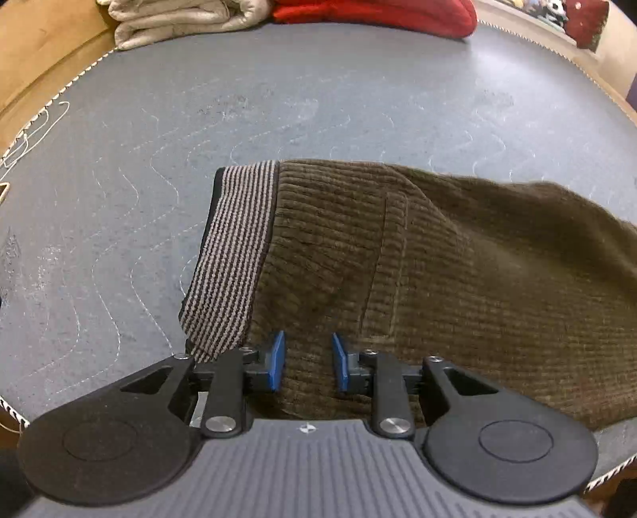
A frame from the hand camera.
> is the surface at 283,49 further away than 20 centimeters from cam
Yes
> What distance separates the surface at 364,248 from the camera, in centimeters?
16
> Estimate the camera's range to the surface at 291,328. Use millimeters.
144
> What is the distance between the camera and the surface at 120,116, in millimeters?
353
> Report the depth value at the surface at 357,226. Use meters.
0.16
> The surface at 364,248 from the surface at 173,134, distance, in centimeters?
29
